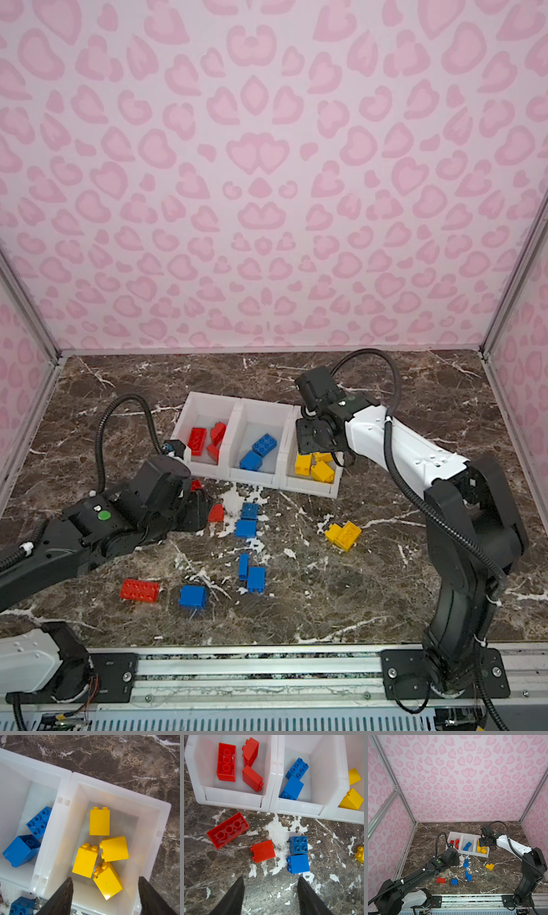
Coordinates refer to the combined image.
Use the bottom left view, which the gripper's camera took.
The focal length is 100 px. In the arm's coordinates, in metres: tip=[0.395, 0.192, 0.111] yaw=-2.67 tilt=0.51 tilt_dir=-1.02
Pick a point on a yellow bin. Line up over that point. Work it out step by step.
Yellow bin: at (118, 791)
Going straight down, the gripper lands at: (105, 861)
Offset right in the image ~ 0.016 m
Offset up in the image ~ 0.087 m
Image right, in the arm's axes = (cos(yaw), sin(yaw)) = (cos(-2.67), sin(-2.67)) = (-0.891, -0.454)
Image up, in the arm's axes = (-sin(yaw), cos(yaw)) = (0.454, -0.891)
Move = offset right * image right + offset up * image up = 0.016 * (-0.891, -0.454) + 0.087 * (0.454, -0.891) = (0.025, -0.085) m
New position = tip + move = (0.395, 0.192) + (0.025, -0.085) = (0.420, 0.107) m
Distance to move = sqrt(0.025**2 + (-0.085)**2) = 0.089 m
Lined up before the move (within 0.02 m)? 0.089 >= 0.02, so no
